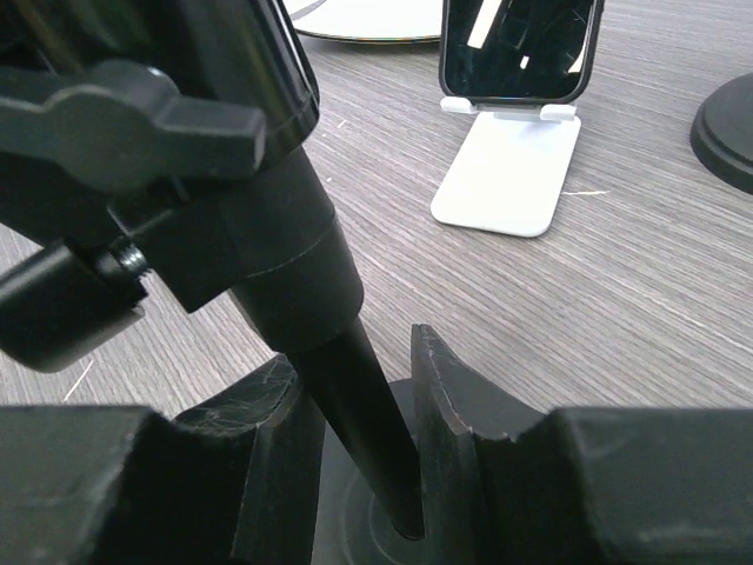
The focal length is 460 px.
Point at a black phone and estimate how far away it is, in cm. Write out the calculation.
Location: (511, 52)
Opposite edges: (441, 52), (594, 52)
Apparent span = 594 − 441 = 153 px
Actual span ≈ 7.4 cm
Distance from the camera = focal length × actual span / apparent span = 460 × 7.4 / 153 = 22.2 cm
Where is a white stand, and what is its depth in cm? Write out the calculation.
Location: (502, 183)
Opposite edges: (453, 161), (567, 173)
Apparent span = √((567 − 453)² + (173 − 161)²) = 115 px
Actual span ≈ 6.6 cm
Distance from the camera = focal length × actual span / apparent span = 460 × 6.6 / 115 = 26.4 cm
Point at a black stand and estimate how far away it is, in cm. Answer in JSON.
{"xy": [722, 126], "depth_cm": 24.8}
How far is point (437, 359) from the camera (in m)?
0.106
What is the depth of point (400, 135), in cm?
32.7
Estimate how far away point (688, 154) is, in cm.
26.1
